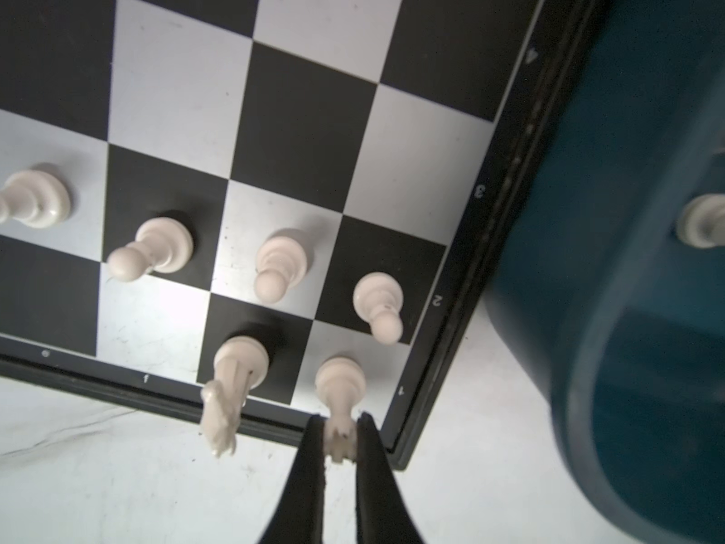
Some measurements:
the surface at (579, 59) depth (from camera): 85 millimeters.
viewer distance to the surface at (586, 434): 66 millimeters.
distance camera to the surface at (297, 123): 84 millimeters.
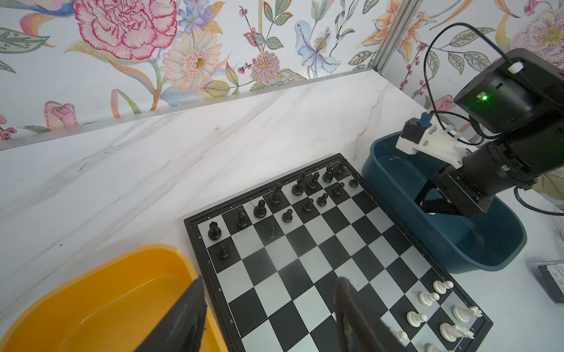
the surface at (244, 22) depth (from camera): 461 millimeters.
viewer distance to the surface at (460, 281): 364 millimeters.
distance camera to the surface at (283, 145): 463 millimeters.
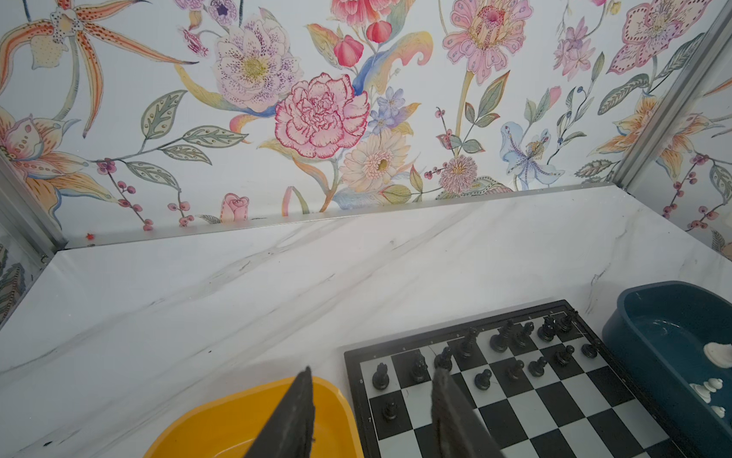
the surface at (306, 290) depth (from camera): 420 millimeters.
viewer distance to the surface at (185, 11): 362 millimeters.
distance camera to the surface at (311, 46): 417 millimeters.
